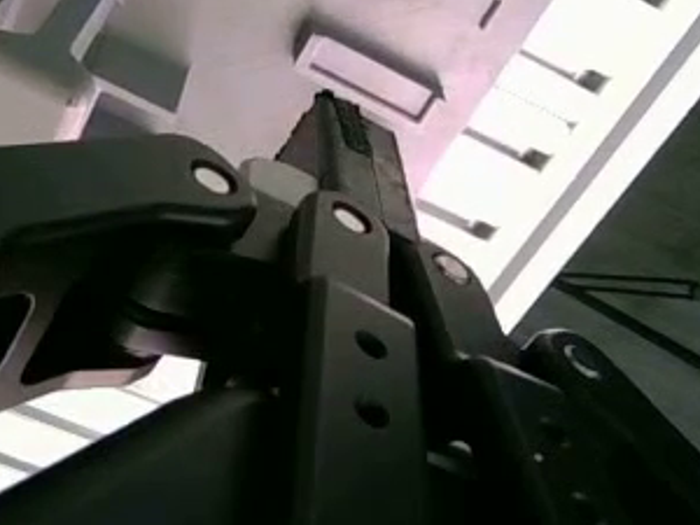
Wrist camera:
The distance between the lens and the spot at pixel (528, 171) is 39.5 cm.
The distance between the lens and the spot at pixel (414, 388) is 9.3 cm.
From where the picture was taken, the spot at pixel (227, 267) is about 11.1 cm away.
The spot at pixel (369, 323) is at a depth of 9.8 cm.
